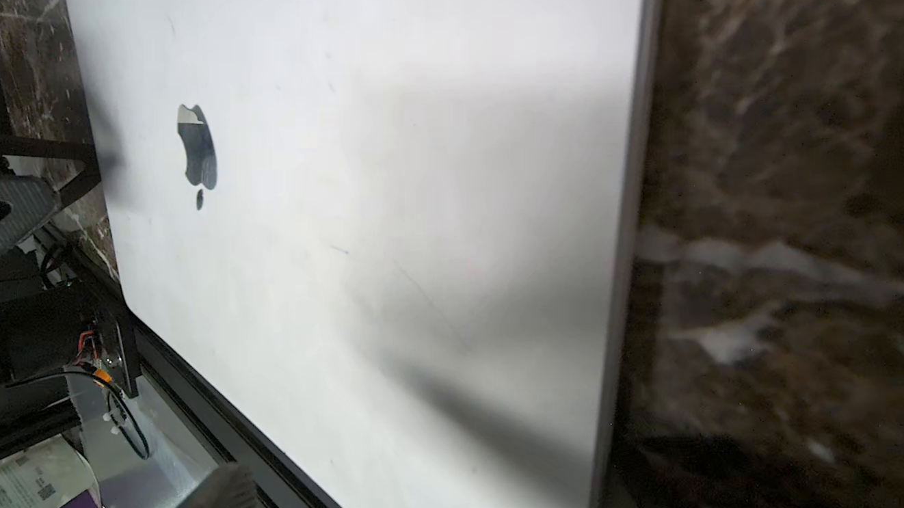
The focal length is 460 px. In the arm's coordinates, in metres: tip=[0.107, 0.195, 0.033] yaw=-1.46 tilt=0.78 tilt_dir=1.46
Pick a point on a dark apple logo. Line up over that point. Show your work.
Dark apple logo: at (191, 124)
Spot straight below the gripper: (477, 434)
Error right in the picture ≈ -0.130 m
Error up in the picture ≈ 0.057 m
Picture right, in the arm's axes = (cos(yaw), sin(yaw)) = (cos(-1.46), sin(-1.46)) = (0.111, -0.994)
Picture up, in the arm's axes = (-sin(yaw), cos(yaw)) = (0.994, 0.111)
Move = error right · picture right + error up · picture up = -0.130 · (0.111, -0.994) + 0.057 · (0.994, 0.111) = (0.042, 0.136) m
Goal = tip + move = (0.107, 0.195) + (0.042, 0.136) = (0.149, 0.331) m
Distance to move = √(0.042² + 0.136²) = 0.142 m
Lined up to begin with (within 0.02 m)? 0.142 ≥ 0.02, so no
